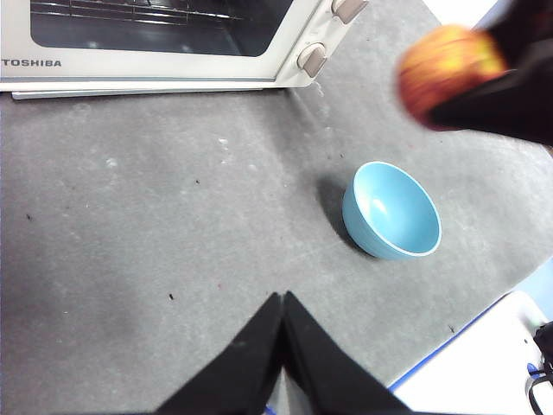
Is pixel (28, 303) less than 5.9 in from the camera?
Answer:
no
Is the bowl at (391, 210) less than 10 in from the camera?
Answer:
no
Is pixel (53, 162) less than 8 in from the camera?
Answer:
no
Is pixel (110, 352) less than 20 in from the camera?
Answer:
yes
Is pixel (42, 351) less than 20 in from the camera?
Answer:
yes
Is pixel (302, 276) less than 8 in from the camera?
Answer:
no
